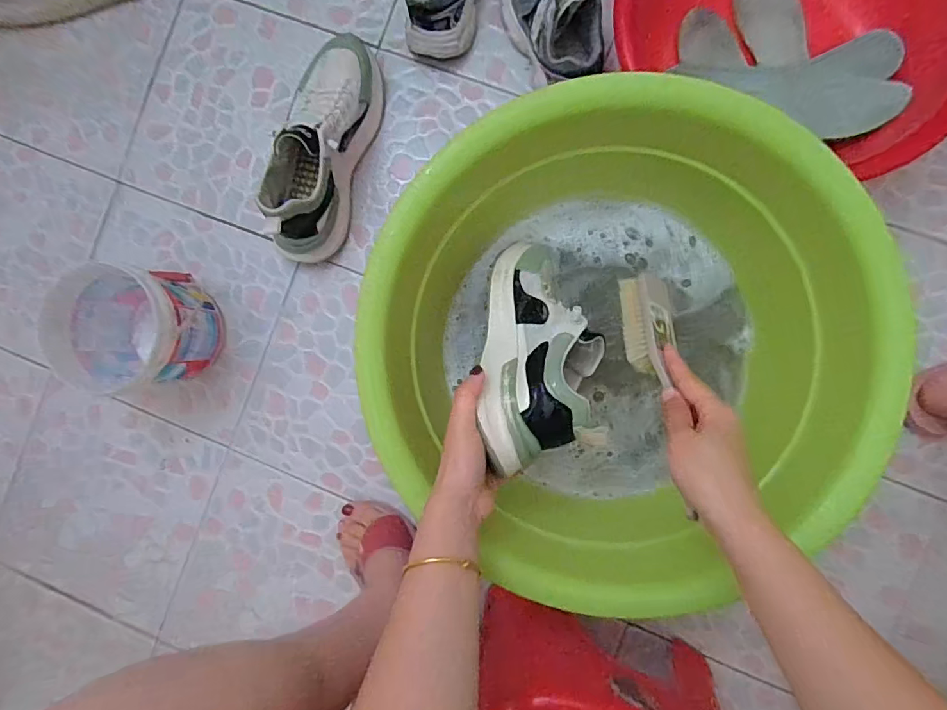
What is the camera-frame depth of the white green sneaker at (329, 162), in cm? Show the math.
Edge pixels: (355, 35), (287, 257)
Real size parallel to the image plane ≈ 28.9 cm
Size in the image = sqrt((355 - 287)^2 + (257 - 35)^2) = 232 px
Focal length ≈ 490 px
Distance from the camera = focal length * real size / size in the image = 490 * 28.9 / 232 = 61.0 cm
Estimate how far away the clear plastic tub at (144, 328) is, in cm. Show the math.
Edge pixels: (39, 328), (225, 328)
Real size parallel to the image plane ≈ 23.4 cm
Size in the image = 225 - 39 = 186 px
Distance from the camera = focal length * real size / size in the image = 490 * 23.4 / 186 = 61.6 cm
